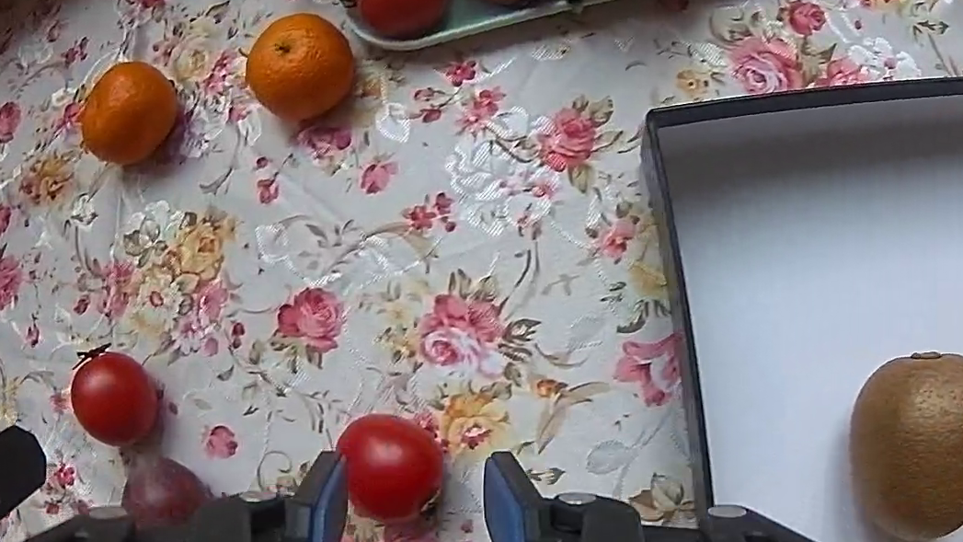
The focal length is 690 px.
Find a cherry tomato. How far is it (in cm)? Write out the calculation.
Pixel: (392, 467)
Edge pixels: (381, 413), (408, 522)
Size in the image = √((408 − 381)² + (522 − 413)²) = 112 px
True size ≈ 3.6 cm
Distance from the camera = focal length × true size / size in the image = 690 × 3.6 / 112 = 22.2 cm
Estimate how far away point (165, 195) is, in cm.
27.0
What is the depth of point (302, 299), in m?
0.247
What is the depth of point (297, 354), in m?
0.245
